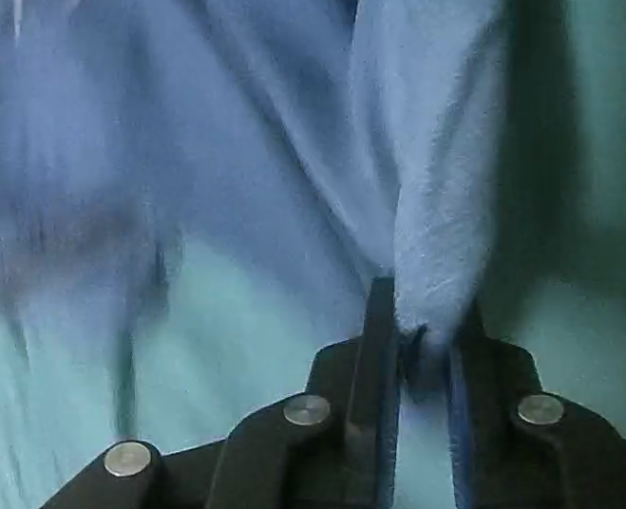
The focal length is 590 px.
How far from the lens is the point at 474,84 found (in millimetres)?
109

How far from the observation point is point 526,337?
0.456ft

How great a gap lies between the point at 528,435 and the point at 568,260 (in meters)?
0.068

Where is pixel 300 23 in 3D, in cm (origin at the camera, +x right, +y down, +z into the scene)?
(-0.5, -6.0, 14.5)

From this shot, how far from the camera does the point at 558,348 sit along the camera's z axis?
0.134m

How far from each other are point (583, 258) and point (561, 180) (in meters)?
0.020

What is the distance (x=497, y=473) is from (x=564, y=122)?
0.089m

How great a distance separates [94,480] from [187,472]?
0.014 m

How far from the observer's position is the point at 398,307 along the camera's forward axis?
0.366ft

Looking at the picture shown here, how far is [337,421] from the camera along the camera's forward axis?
83 millimetres

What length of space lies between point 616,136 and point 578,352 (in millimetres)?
53

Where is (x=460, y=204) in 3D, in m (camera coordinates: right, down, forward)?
(0.028, -0.009, 0.109)

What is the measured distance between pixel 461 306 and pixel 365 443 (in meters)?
0.038

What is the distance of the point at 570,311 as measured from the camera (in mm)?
131

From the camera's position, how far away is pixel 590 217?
0.125 m

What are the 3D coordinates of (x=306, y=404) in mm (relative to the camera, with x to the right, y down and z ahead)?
(-2, 22, 85)

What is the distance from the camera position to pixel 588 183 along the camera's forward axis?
0.124 metres

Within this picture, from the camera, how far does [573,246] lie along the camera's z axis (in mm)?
128
